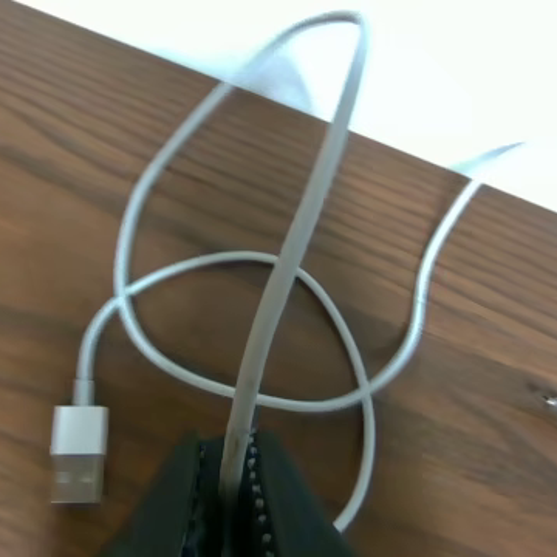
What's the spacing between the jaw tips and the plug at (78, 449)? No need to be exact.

66 millimeters

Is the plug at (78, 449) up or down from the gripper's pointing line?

down

